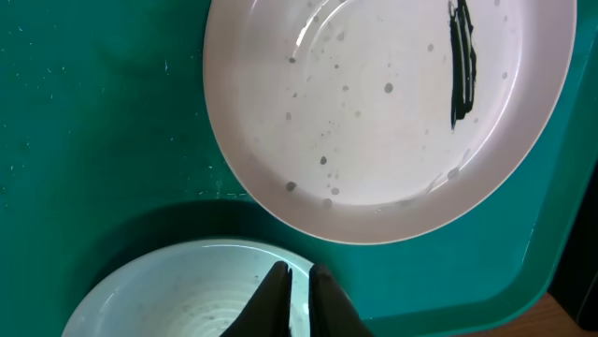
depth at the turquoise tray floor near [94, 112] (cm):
15.0
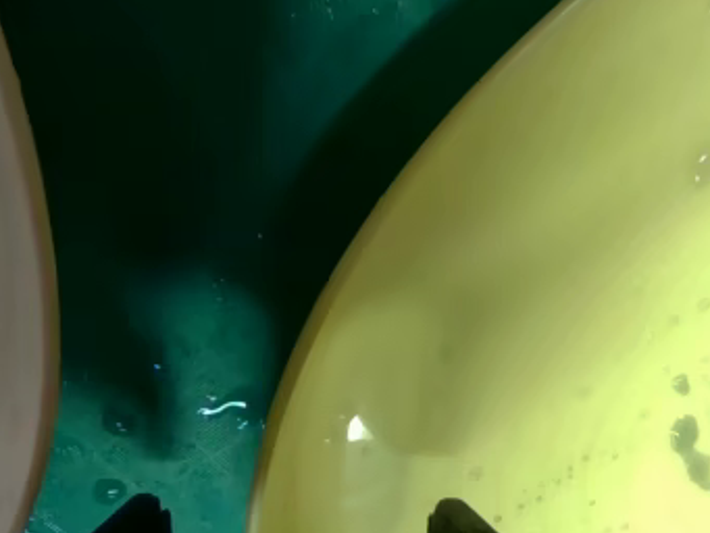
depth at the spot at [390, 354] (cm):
9.7
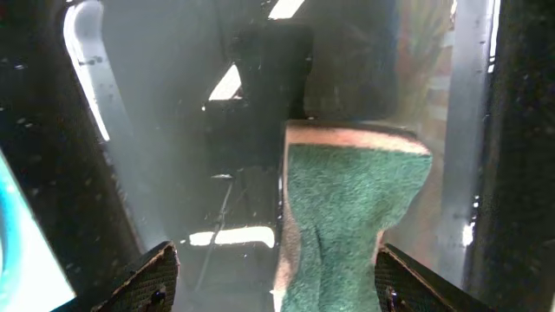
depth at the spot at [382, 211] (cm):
10.7
